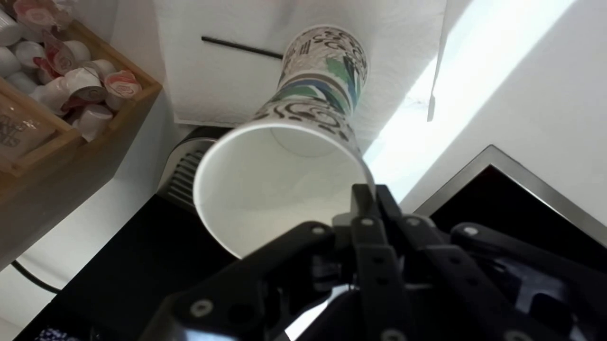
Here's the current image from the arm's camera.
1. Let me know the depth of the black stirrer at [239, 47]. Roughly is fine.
around 36 cm
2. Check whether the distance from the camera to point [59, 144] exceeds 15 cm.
yes
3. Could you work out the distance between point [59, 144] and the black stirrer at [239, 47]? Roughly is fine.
around 19 cm
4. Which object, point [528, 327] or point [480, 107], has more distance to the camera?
point [480, 107]
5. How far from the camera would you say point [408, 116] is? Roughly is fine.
around 36 cm
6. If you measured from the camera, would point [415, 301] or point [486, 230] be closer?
point [415, 301]
